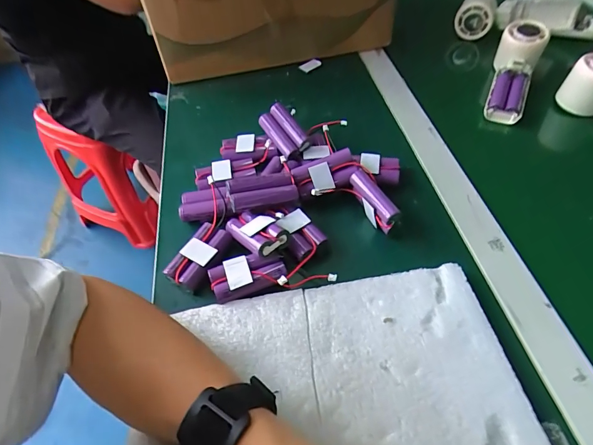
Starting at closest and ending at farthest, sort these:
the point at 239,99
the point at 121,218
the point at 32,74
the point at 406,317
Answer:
the point at 406,317, the point at 239,99, the point at 32,74, the point at 121,218

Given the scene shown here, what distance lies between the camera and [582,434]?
26.0 centimetres

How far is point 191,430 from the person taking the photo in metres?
0.21

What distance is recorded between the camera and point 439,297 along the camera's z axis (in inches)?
12.47

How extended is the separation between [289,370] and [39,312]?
0.564 ft

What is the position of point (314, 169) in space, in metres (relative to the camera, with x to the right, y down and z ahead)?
(0.019, -0.056, 0.391)

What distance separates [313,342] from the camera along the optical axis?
11.80 inches

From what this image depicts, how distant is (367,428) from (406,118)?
0.36 meters

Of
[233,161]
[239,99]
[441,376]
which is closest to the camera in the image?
[441,376]

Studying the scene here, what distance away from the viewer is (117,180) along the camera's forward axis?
108.2cm

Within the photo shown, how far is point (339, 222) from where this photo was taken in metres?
0.39

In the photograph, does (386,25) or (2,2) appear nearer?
(386,25)

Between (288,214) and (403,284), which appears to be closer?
(403,284)

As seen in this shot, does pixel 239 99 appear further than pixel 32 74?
No

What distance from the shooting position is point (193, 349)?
0.868ft

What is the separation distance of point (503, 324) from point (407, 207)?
144 mm

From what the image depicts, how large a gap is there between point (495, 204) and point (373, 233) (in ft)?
0.70

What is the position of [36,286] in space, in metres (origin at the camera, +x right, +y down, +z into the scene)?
(-0.165, 0.041, 0.240)

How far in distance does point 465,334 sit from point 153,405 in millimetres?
231

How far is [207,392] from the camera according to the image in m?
0.22

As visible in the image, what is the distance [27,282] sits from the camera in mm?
240

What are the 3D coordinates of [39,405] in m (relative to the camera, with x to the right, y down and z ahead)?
(-0.167, 0.119, 0.245)

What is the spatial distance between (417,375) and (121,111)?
817 mm
